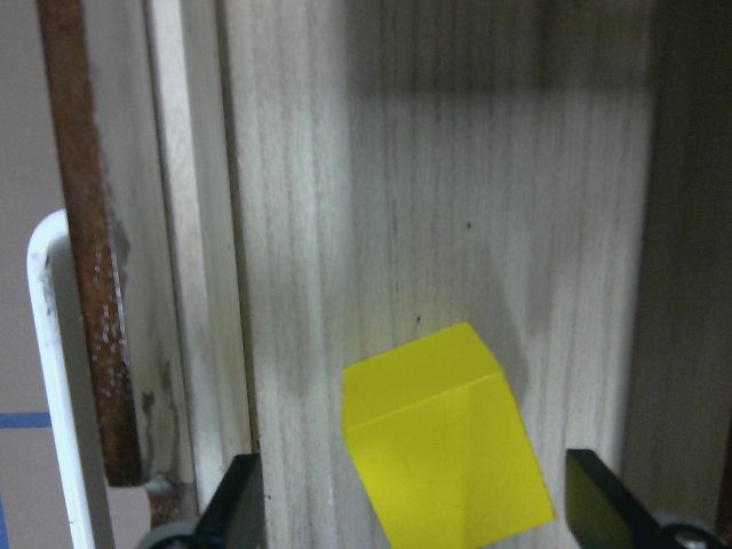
Check if the point at (x=519, y=378) is closer to camera than the point at (x=188, y=528). Reply YES or NO. -> NO
Give me the range from the camera to the point at (x=244, y=151). -> 177 millimetres
Now find how far the point at (x=662, y=63) is from the point at (x=519, y=378). -> 119 millimetres
Estimate the distance between the camera and the point at (x=662, y=63). -> 177 millimetres
What's the z-distance of the point at (x=270, y=96) from the camera? -> 174 millimetres
From the camera, how far is the point at (x=426, y=100)? -> 177 millimetres
What's the camera depth reading for the point at (x=374, y=77)? -> 175 millimetres
